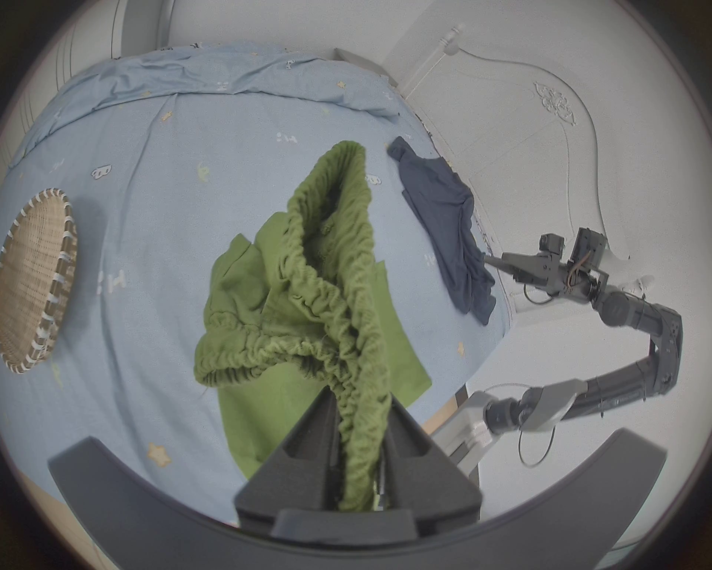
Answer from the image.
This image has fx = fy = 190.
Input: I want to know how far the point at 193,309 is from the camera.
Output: The point at 193,309 has a depth from the camera of 20.9 centimeters.
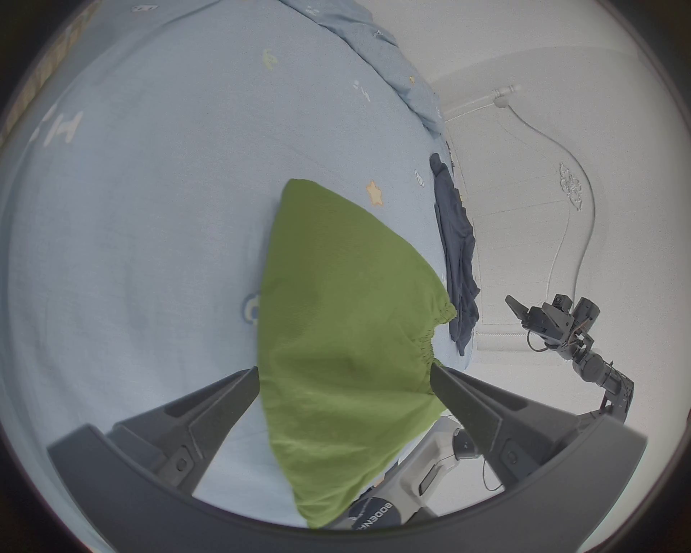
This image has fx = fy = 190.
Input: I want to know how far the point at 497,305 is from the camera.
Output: The point at 497,305 has a depth from the camera of 66.4 centimeters.
